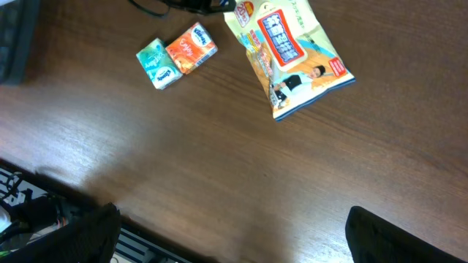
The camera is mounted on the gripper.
[INFO] the small orange box located at (192,47) width (real): 74 mm
[INFO] estimated depth of the packet located at (295,59): 373 mm
[INFO] real distance the packet located at (295,59) to the small orange box located at (192,47): 172 mm
